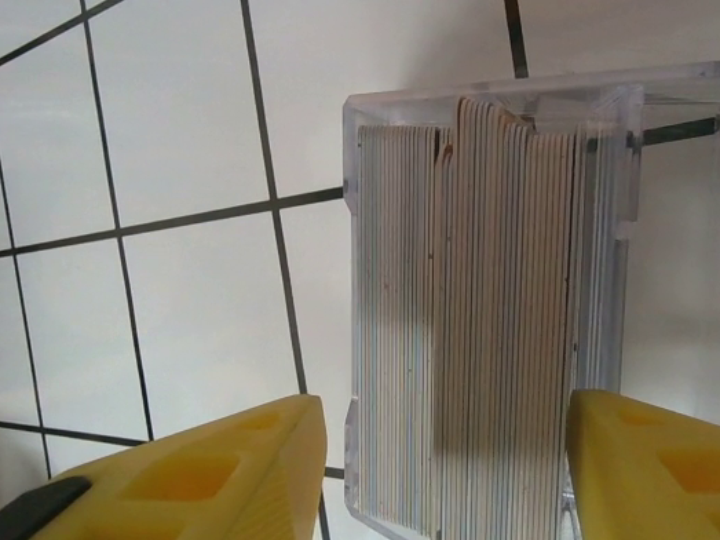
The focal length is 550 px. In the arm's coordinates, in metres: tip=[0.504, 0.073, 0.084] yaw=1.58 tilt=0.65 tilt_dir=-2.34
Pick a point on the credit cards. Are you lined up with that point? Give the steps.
Credit cards: pixel (475, 325)
Where the gripper would land if lowered straight down: (459, 410)
Gap right in the picture ≈ 0.004 m
Gap up in the picture ≈ 0.016 m
Picture right, in the arm's axes = (cos(yaw), sin(yaw)) = (cos(1.58), sin(1.58)) = (-0.009, 1.000)
Picture up, in the arm's axes = (-sin(yaw), cos(yaw)) = (-1.000, -0.009)
Move = gap right · picture right + gap up · picture up = 0.004 · (-0.009, 1.000) + 0.016 · (-1.000, -0.009) = (-0.016, 0.004) m
Goal = tip + move = (0.504, 0.073) + (-0.016, 0.004) = (0.488, 0.077) m
Length of the move = √((-0.016)² + 0.004²) = 0.016 m
Lined up (within 0.02 m)? 0.016 < 0.02, so yes
